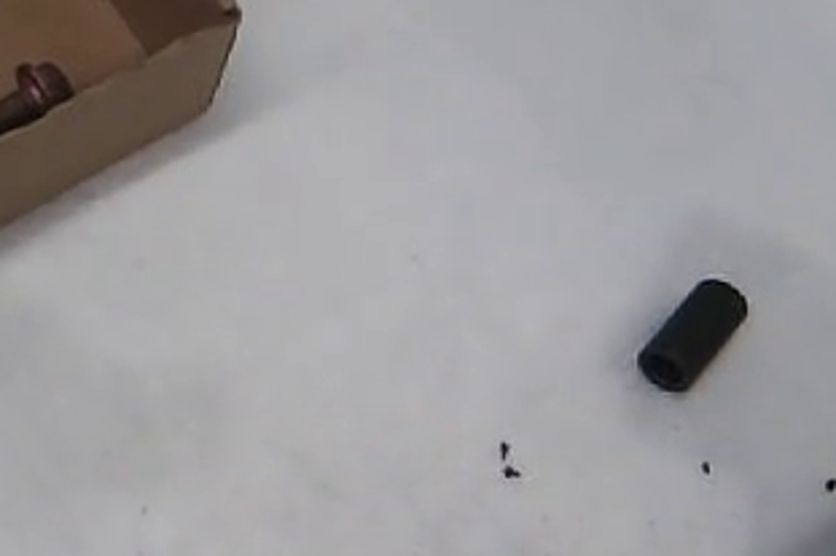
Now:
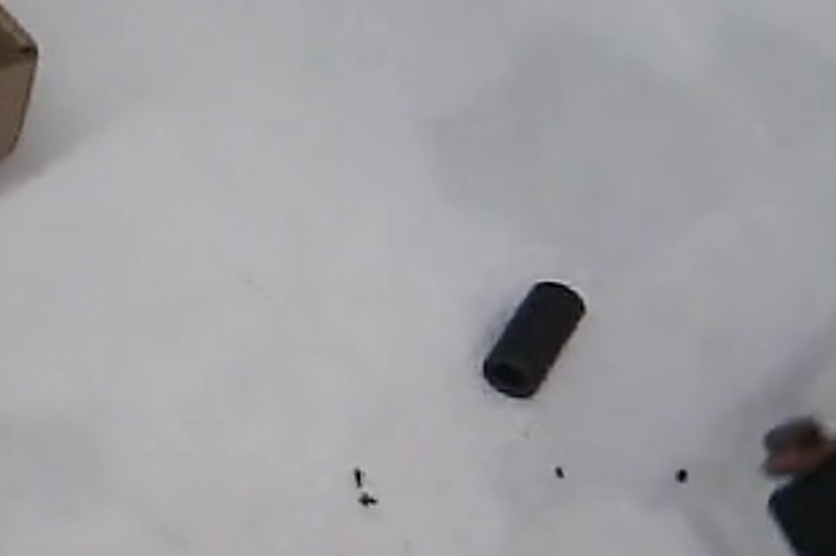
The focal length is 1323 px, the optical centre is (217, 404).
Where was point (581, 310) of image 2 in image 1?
[744, 311]
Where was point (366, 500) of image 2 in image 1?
[510, 473]
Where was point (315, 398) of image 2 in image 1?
[471, 370]
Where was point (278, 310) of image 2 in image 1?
[443, 282]
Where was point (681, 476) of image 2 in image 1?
[830, 485]
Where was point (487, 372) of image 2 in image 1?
[643, 363]
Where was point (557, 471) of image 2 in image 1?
[704, 466]
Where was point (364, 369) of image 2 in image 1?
[521, 347]
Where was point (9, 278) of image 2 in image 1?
[193, 228]
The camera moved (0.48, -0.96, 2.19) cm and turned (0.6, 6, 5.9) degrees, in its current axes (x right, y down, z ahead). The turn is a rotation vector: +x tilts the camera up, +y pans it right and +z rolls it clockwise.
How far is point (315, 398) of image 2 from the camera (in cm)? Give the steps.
Match in image 1: (471, 370)
Lens distortion: small
Without the rotation = (471, 370) rotated by (-0.6, -6, -5.9) degrees = (326, 366)
Disparity in y = 366 - 398 = -32 px
Pixels from centre = 366 - 404 = -38 px
Depth = (focal length × move down - pixels from centre × move ahead) / disparity = (1323 × (-0.96) - (-38) × 2.19) / (-32) = (-1270.08 - (-83.22)) / (-32) = -1186.86 / (-32) = 37.1 cm
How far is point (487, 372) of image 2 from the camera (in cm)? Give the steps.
Match in image 1: (643, 363)
Lens distortion: small
Without the rotation = (643, 363) rotated by (-0.6, -6, -5.9) degrees = (489, 342)
Disparity in y = 342 - 372 = -30 px
Pixels from centre = 342 - 404 = -62 px
Depth = (focal length × move down - pixels from centre × move ahead) / disparity = (1323 × (-0.96) - (-62) × 2.19) / (-30) = (-1270.08 - (-135.78)) / (-30) = -1134.3 / (-30) = 37.8 cm
